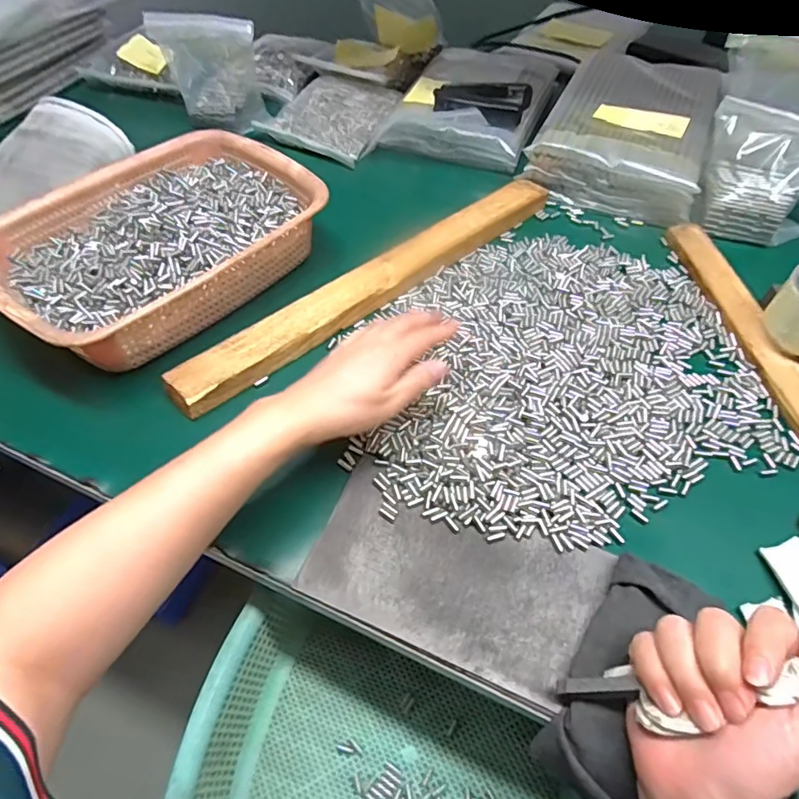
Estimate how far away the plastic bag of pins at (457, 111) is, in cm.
67.1
